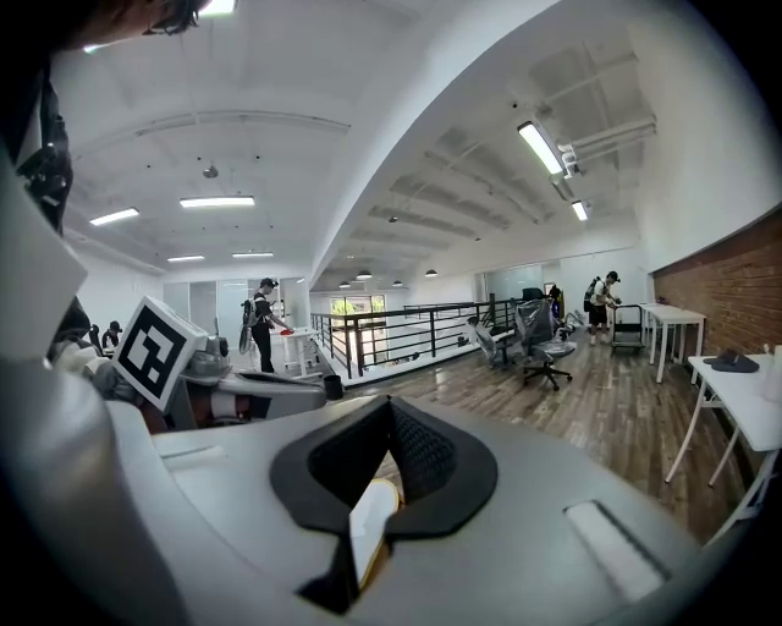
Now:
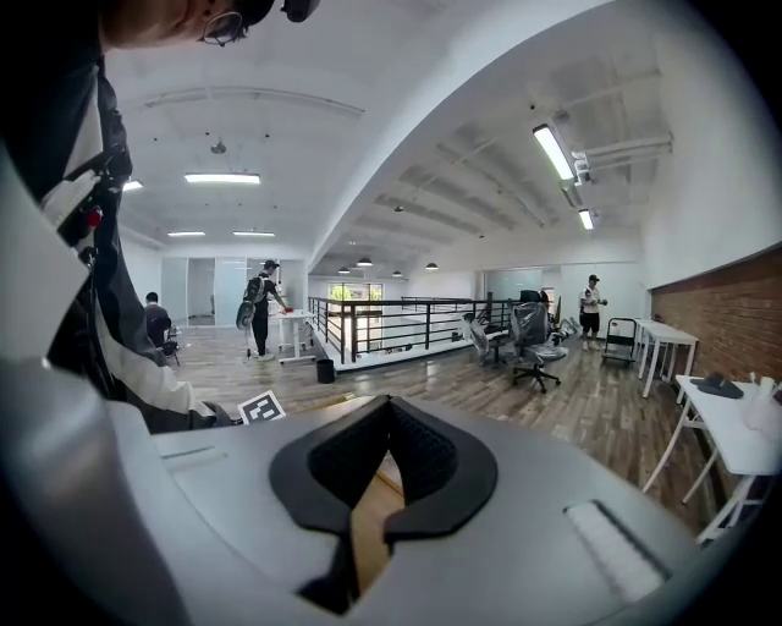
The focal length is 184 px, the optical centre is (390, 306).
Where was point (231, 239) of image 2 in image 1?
[230, 261]
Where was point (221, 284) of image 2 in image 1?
[224, 306]
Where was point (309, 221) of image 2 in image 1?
[306, 239]
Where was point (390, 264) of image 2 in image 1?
[390, 275]
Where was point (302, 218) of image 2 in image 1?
[299, 236]
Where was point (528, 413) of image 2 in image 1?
[543, 413]
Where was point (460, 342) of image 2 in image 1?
[466, 347]
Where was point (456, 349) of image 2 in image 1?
[463, 354]
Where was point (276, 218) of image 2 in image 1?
[274, 238]
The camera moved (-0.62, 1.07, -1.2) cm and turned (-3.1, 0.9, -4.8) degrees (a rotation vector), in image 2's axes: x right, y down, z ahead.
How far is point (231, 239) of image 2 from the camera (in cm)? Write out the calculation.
Same point in image 1: (230, 261)
Lens distortion: too large to triangulate
Depth by eye ≈ 462.9 cm
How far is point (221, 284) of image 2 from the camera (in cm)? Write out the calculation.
Same point in image 1: (224, 306)
Lens distortion: too large to triangulate
Depth by eye ≈ 451.4 cm
